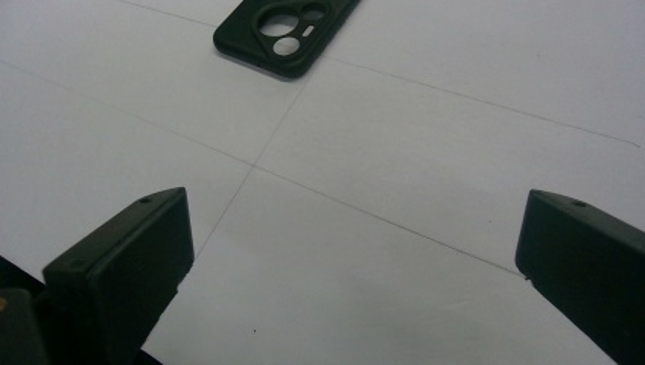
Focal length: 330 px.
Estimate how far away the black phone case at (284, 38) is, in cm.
23.4
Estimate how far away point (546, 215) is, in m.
0.082
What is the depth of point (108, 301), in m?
0.060
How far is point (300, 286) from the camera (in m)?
0.165
